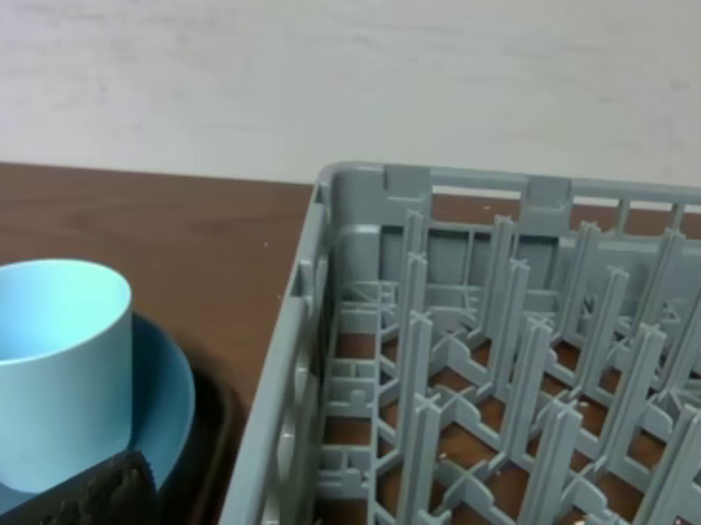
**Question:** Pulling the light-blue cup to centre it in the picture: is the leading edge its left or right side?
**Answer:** right

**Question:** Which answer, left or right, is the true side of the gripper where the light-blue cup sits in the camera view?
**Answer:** left

